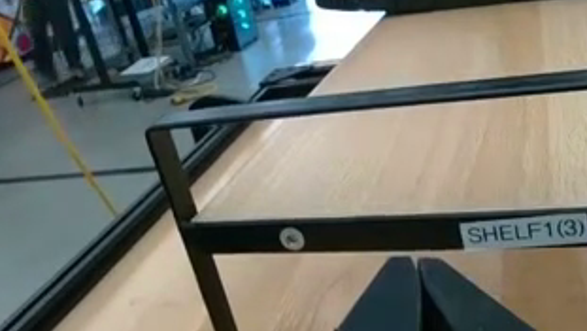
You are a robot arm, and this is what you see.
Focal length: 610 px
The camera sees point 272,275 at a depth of 17.0 inches.
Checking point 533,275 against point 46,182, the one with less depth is point 533,275.
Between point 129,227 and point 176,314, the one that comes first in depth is point 176,314.
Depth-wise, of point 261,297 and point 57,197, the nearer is point 261,297.
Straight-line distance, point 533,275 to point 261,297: 6.9 inches.
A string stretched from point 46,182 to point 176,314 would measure 126.9 inches.
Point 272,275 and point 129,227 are 6.4 inches apart.
